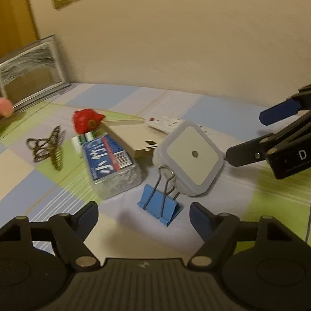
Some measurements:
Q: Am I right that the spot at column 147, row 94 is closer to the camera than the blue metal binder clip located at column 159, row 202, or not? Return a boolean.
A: false
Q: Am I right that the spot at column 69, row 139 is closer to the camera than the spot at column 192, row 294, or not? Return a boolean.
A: false
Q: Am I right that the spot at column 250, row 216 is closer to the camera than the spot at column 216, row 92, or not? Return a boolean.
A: true
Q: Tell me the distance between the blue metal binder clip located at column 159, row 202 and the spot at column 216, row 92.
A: 0.268 m
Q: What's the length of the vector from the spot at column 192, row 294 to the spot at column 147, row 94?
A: 0.396 m
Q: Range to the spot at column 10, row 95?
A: 0.435 m
